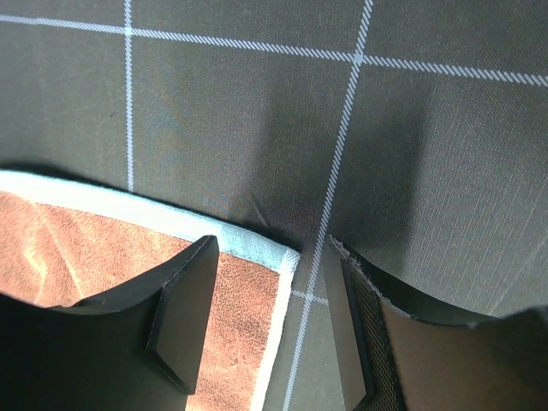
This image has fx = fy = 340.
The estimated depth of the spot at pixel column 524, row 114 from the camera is 11.5 centimetres.
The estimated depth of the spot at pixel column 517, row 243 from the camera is 12.7 centimetres.
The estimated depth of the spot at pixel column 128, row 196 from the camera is 17.7 centimetres.
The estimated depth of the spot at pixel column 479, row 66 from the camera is 11.5 centimetres.
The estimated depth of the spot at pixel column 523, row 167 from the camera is 11.9 centimetres.
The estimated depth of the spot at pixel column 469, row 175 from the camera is 12.6 centimetres.
